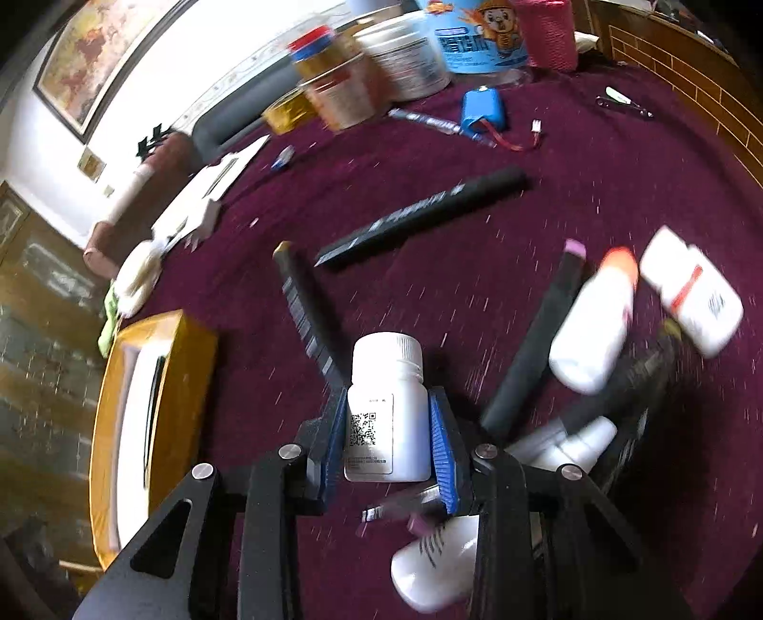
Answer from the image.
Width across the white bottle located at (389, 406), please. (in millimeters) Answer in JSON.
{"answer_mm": 31}
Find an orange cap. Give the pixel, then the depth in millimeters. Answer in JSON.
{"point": [620, 261], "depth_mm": 95}
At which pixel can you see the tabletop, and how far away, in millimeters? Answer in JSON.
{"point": [477, 266], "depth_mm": 146}
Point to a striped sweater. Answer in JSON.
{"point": null}
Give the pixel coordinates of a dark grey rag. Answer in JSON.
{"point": null}
